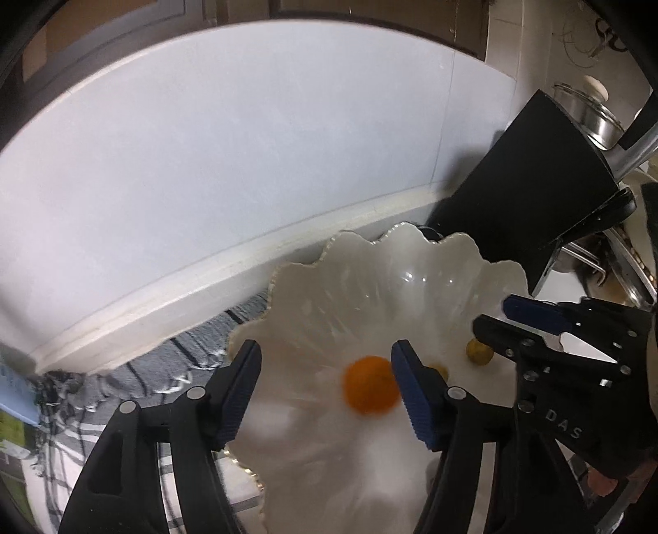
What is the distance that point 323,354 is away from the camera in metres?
0.20

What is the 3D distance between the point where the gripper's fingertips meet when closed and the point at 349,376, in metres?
0.05

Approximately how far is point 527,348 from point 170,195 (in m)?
0.25

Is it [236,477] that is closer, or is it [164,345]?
[236,477]

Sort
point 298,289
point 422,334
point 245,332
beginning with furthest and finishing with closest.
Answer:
point 422,334 > point 298,289 > point 245,332

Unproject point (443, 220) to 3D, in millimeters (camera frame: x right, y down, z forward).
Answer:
(147, -73, 285)

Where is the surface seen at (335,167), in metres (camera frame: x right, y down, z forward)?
(0.009, -0.103, 0.218)

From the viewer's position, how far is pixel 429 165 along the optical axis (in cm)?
27.6

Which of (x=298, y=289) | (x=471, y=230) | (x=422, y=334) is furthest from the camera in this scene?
(x=471, y=230)

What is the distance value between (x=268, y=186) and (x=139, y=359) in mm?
215

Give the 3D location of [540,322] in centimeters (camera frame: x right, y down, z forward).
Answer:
(14.3, 2.9, 12.2)

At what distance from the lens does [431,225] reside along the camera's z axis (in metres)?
0.31

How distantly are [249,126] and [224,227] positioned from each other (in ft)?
0.29

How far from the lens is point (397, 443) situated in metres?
0.16

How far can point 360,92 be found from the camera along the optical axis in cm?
16.9

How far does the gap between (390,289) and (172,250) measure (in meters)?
0.20

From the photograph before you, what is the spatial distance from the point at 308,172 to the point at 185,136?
0.363 feet

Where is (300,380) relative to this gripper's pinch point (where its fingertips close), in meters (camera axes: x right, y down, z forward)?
(-0.020, 0.044, 0.054)

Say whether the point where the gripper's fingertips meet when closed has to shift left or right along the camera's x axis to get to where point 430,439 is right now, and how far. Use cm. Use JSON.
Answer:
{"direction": "right", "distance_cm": 3.4}

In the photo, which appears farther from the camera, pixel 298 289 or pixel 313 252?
pixel 313 252

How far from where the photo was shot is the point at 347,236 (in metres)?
0.22

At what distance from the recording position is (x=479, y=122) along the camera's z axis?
0.836 ft

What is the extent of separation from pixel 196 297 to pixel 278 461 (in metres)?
0.16

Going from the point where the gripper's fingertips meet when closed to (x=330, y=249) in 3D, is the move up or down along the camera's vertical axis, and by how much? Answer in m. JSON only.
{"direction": "up", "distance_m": 0.060}

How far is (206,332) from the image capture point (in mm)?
223

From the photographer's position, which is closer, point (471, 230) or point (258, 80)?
point (258, 80)

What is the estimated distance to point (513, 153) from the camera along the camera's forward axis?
0.16 m
